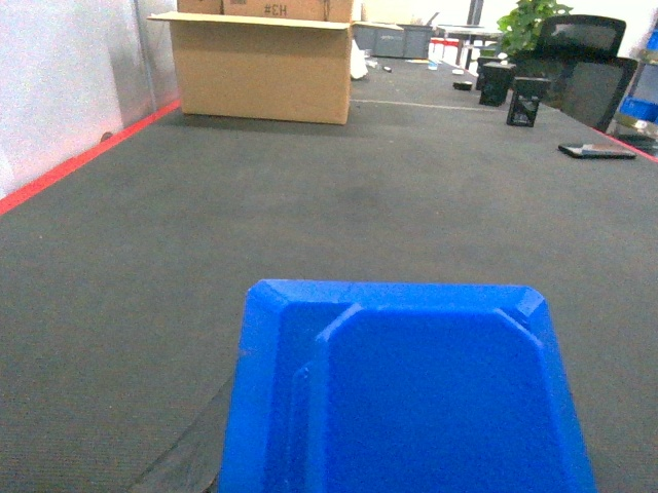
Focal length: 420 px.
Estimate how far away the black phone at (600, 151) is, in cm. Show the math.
True size ≈ 17.7 cm
Edges: (560, 150), (632, 152)
Size in pixels = √((632 − 560)² + (152 − 150)²) = 72 px
Depth = focal length × true size ÷ size in pixels = 420 × 17.7 ÷ 72 = 103.2 cm
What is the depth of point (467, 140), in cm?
108.5
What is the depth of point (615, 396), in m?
0.363
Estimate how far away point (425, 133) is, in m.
1.124
